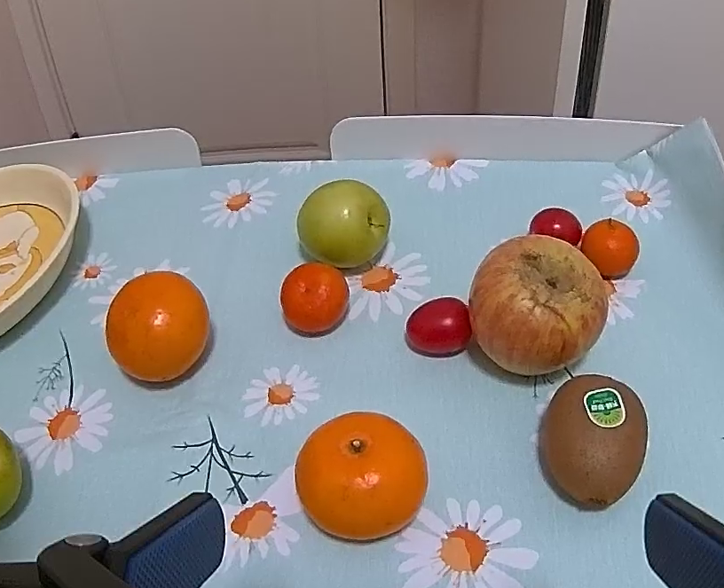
* **camera proximity the cherry tomato near 437,326 vs the kiwi near 593,439:** The kiwi.
* **camera-to-red-yellow apple near 539,304 distance:** 12 in.
* **the spot at 128,249 to the mandarin near 362,474 depth separation:** 7 in.
* **farther from camera (the spot at 507,278 vs the spot at 630,146):** The spot at 630,146.
* **the spot at 350,434 z distance from camera:** 11 in.
* **3D distance between the mandarin near 362,474 and the cherry tomato near 437,326:** 4 in.
